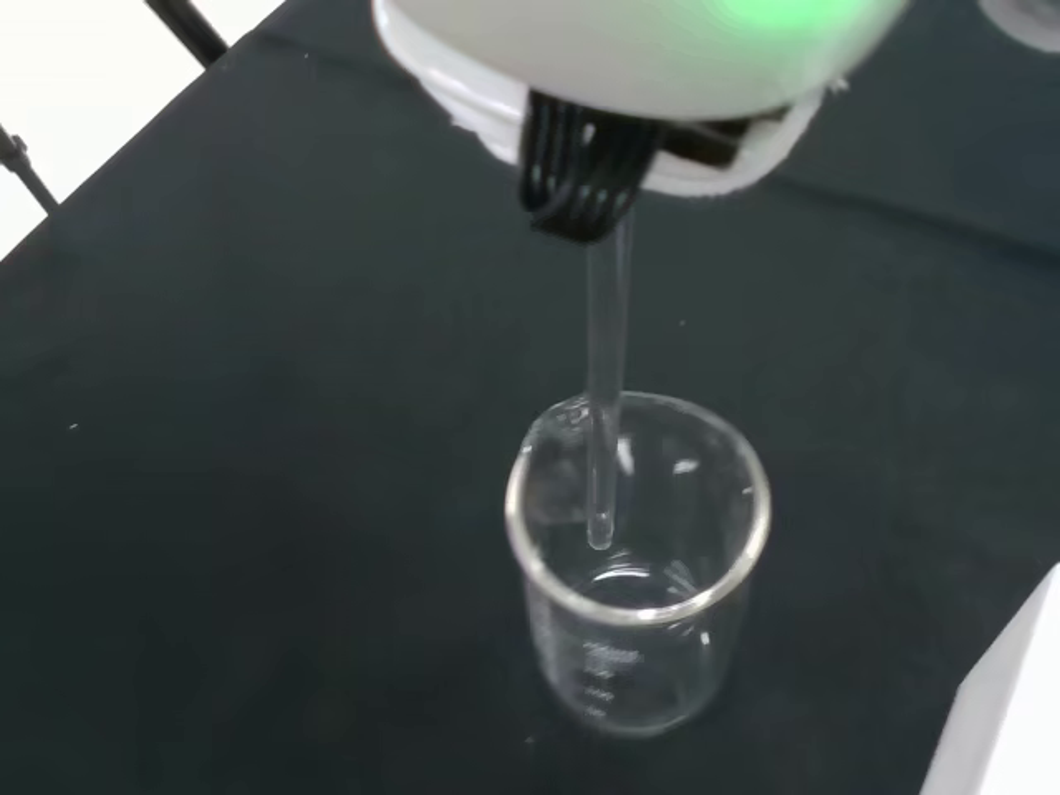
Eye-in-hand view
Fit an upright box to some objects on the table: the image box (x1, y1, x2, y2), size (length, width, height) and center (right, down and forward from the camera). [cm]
1. clear glass beaker: [505, 393, 770, 737]; [6.8, 6.5, 9.7]; [3.1, 5.4, 30.1] cm

